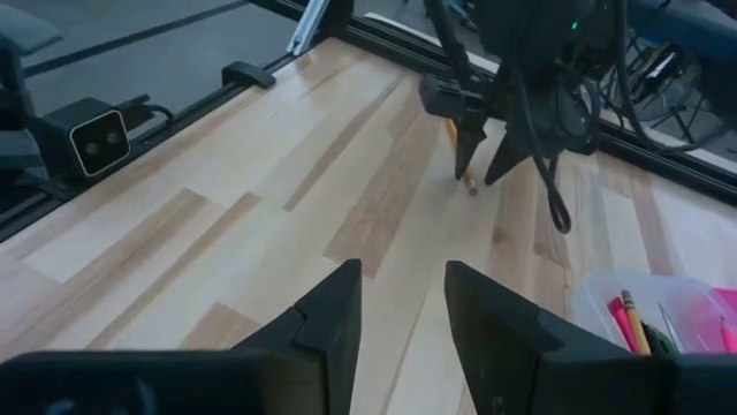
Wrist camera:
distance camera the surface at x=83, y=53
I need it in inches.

74.7

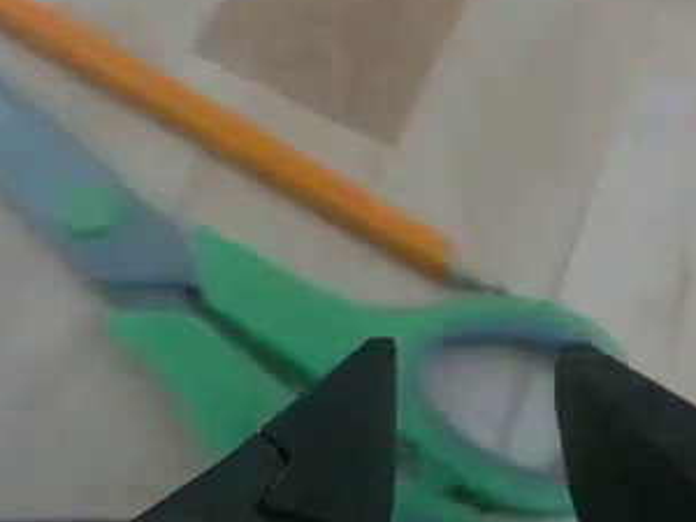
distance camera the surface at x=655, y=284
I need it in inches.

6.3

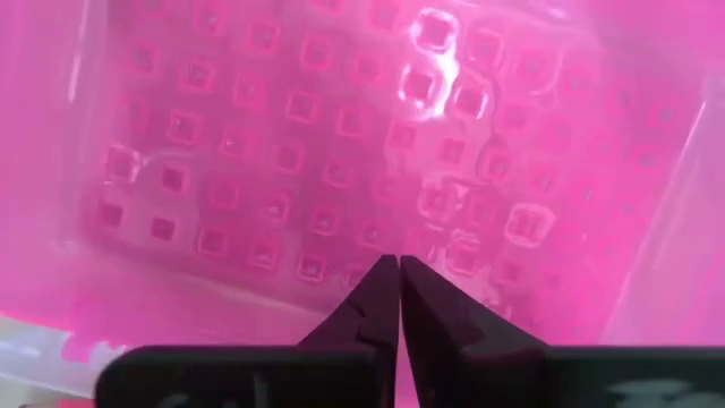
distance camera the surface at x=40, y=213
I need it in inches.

4.7

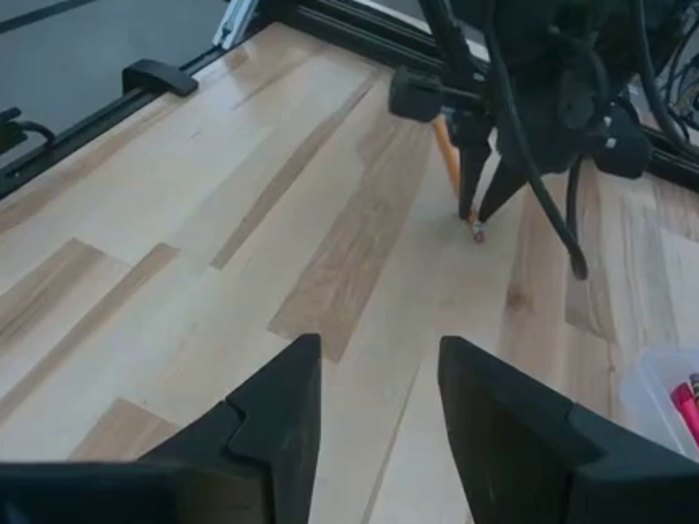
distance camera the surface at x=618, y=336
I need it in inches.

15.0

